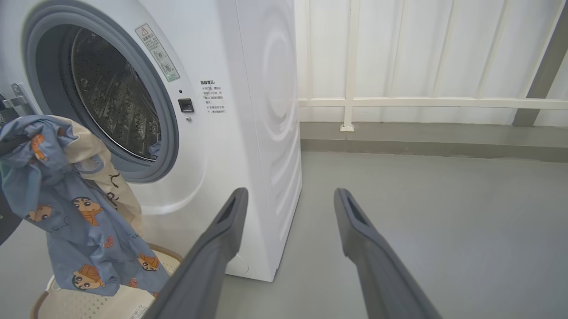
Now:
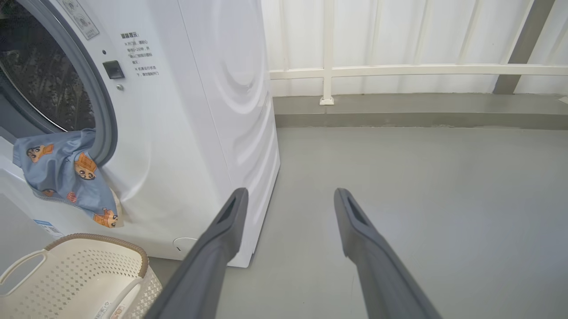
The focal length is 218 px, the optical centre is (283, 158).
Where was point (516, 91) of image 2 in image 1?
[536, 124]
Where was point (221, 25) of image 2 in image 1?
[268, 70]
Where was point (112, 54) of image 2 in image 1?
[188, 93]
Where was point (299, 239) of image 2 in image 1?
[321, 258]
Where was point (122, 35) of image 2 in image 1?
[201, 82]
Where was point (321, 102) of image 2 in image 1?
[342, 128]
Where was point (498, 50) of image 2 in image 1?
[516, 86]
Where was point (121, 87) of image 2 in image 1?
[190, 119]
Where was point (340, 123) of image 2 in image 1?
[360, 149]
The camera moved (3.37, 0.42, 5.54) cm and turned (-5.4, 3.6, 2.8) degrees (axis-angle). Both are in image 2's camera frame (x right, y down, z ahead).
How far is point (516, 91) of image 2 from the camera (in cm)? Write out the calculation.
Same point in image 1: (536, 124)
Lens distortion: too large to triangulate
Depth ≈ 102.4 cm
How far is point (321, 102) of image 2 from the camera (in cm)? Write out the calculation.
Same point in image 1: (342, 128)
Lens distortion: small
Without the rotation = (342, 128) rotated by (5.4, -3.6, -2.8) degrees = (326, 105)
Shift in x = 326 − 321 = 5 px, too small to triangulate
Depth ≈ 100.4 cm
